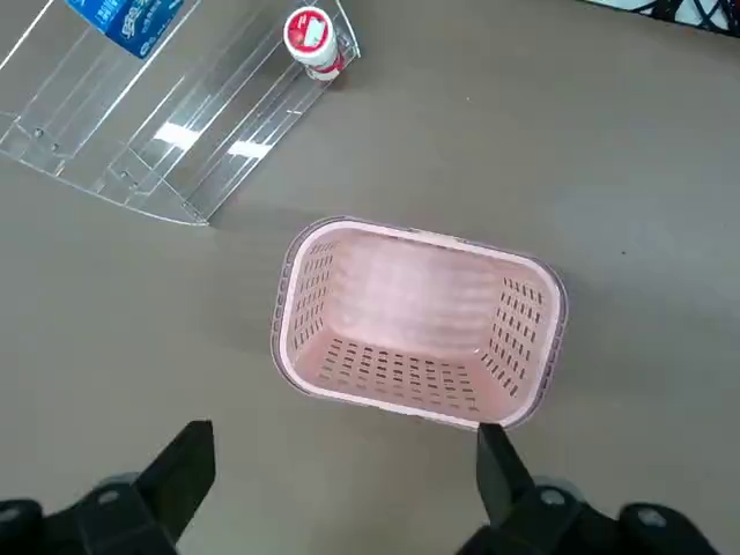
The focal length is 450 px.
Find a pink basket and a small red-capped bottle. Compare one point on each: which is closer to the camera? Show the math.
Pink basket: pixel (393, 370), depth ≈ 58.7 cm
Small red-capped bottle: pixel (310, 37), depth ≈ 48.3 cm
Comparison: 48.3 < 58.7
Answer: small red-capped bottle
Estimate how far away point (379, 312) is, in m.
0.647
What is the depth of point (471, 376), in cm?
60.1
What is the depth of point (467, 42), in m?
0.589
